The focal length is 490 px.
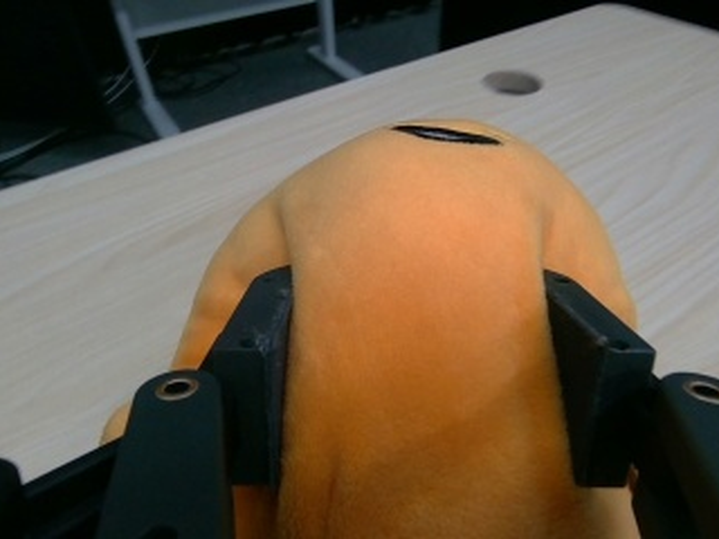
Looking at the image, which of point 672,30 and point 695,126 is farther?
point 672,30

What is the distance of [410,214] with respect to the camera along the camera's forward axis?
0.086 meters

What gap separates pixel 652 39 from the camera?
1.552ft

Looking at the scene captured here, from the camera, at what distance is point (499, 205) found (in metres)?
0.090

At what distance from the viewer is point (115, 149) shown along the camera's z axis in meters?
1.566

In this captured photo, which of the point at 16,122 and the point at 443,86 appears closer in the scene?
the point at 443,86

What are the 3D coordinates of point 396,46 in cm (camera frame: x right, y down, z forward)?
(16.9, -101.1, 220.0)

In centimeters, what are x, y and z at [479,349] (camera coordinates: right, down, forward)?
(2.0, 1.3, 8.1)

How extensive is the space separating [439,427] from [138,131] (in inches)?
72.42

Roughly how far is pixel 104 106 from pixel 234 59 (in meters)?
0.796

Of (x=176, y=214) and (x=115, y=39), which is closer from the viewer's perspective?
(x=176, y=214)

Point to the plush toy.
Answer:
[419, 259]

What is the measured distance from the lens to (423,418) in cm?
7.9

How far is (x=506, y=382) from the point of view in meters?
0.080

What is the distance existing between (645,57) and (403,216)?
47.8 centimetres

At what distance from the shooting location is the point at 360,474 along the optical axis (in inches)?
3.09

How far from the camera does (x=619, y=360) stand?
0.068 m

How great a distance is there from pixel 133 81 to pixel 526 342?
78.86 inches
